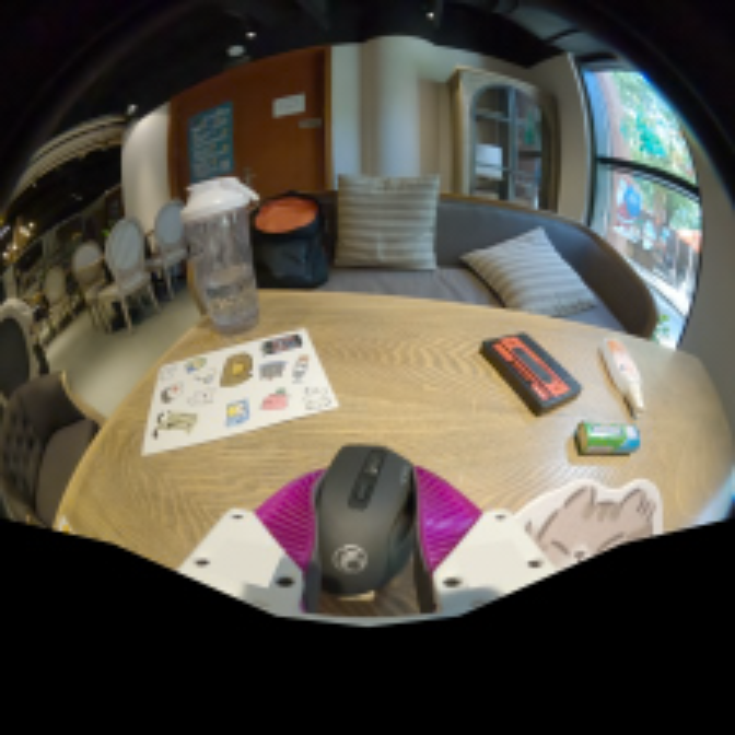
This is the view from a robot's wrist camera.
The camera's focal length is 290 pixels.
[request] Given the spot at x=300, y=224 and the spot at x=188, y=415, return the one closer to the camera.
[reply] The spot at x=188, y=415.
[request] Is the spot at x=211, y=346 less than 50 cm away from where the picture was taken?
[reply] Yes.
[request] How far off is the spot at x=257, y=556 from whoever took this picture?
[reply] 7 cm.
[request] please estimate depth for the spot at x=159, y=300
[reply] 252 cm.
